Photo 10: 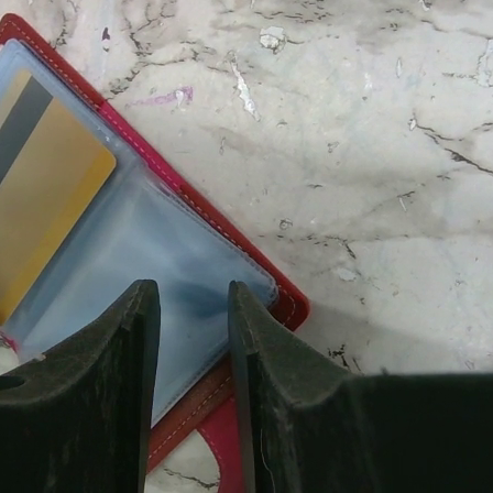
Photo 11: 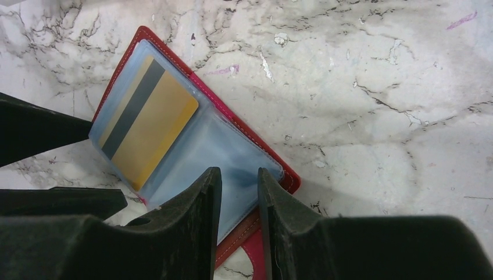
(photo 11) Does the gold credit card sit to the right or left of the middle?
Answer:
left
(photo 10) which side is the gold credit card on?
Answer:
left
